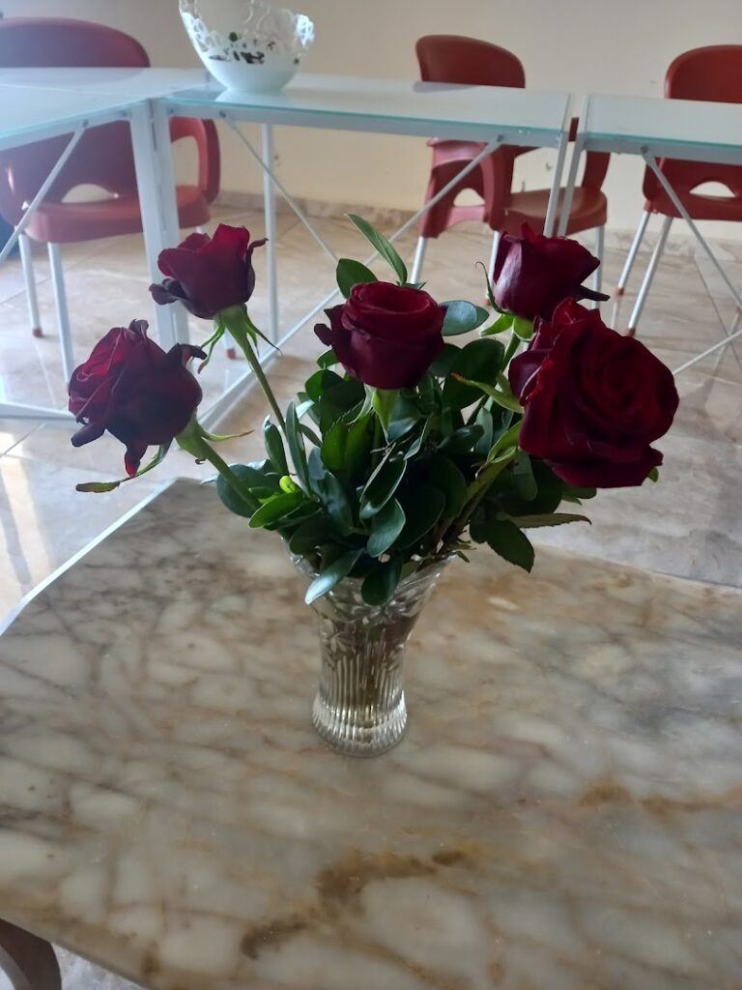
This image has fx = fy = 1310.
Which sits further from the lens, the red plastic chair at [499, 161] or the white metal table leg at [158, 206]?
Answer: red plastic chair
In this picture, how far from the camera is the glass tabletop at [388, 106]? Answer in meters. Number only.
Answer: 2.76
